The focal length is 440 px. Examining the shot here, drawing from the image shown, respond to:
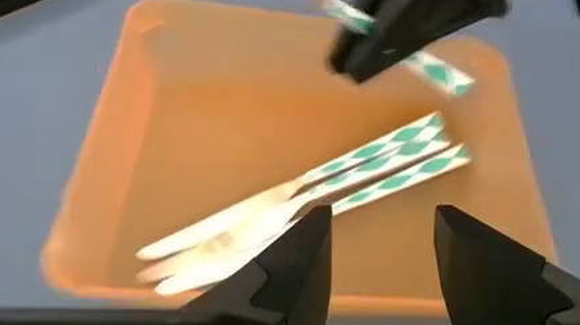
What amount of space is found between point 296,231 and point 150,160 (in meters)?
0.235

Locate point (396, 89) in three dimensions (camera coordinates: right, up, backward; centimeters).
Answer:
(8.5, 5.8, -33.7)

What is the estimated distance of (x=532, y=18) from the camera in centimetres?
41.4

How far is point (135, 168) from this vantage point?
0.974ft

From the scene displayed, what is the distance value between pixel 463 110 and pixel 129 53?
0.237 metres

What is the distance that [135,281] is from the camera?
0.871 feet

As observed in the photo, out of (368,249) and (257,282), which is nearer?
(257,282)

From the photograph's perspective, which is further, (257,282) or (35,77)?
(35,77)

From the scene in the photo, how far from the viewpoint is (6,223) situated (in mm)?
281

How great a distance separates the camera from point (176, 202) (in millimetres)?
292

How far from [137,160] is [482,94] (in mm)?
242

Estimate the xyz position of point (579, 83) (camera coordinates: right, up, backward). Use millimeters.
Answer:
(272, 74, -376)

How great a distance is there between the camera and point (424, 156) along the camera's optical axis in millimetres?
311

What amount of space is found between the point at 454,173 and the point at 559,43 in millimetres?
212

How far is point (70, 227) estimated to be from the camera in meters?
0.225

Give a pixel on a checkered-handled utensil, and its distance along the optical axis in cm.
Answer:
(442, 74), 19.9 cm

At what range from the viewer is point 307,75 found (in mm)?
329

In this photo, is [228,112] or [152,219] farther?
[228,112]
